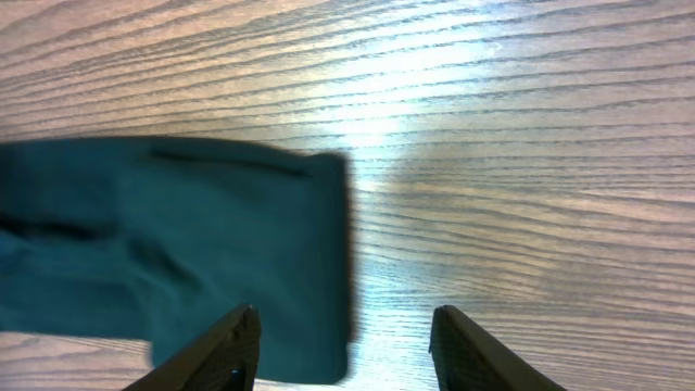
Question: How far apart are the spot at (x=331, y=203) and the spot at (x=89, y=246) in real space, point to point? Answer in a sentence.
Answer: The 3D distance between the spot at (x=331, y=203) and the spot at (x=89, y=246) comes to 206 millimeters.

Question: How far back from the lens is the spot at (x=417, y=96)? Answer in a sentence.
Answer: Judging by eye, the spot at (x=417, y=96) is 211 millimeters from the camera.

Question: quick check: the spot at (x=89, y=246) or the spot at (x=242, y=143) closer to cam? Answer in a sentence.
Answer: Looking at the spot at (x=89, y=246) and the spot at (x=242, y=143), what sits nearer the lens is the spot at (x=242, y=143).

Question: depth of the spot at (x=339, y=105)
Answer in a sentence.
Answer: The camera sees the spot at (x=339, y=105) at a depth of 222 millimeters.

